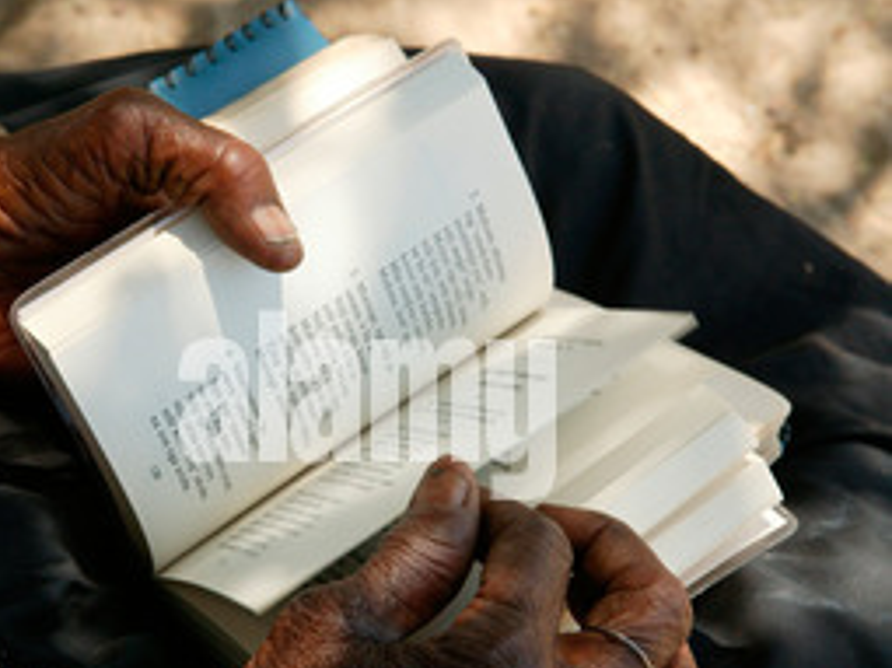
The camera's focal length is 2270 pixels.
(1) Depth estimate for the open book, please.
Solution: ~19.5 in
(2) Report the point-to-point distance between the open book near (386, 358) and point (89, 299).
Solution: ~2.9 in
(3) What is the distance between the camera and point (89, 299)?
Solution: ~17.9 in
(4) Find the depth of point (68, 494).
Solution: ~19.4 in
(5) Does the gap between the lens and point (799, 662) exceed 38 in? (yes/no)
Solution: no
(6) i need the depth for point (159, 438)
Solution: ~18.3 in
